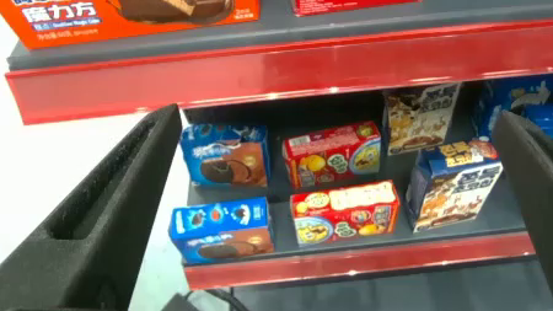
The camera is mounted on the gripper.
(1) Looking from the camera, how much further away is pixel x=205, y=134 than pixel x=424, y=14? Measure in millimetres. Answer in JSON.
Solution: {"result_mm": 322}
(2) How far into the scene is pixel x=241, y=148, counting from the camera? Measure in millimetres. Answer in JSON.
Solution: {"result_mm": 599}
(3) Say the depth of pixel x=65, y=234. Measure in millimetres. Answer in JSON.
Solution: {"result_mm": 88}
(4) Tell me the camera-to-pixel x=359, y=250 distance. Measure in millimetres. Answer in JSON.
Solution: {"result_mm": 598}
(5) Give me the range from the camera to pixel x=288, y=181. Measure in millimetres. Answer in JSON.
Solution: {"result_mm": 667}
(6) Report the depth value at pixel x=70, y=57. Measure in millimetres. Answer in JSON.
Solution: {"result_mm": 300}
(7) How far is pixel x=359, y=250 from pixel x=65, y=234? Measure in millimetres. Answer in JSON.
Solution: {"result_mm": 551}
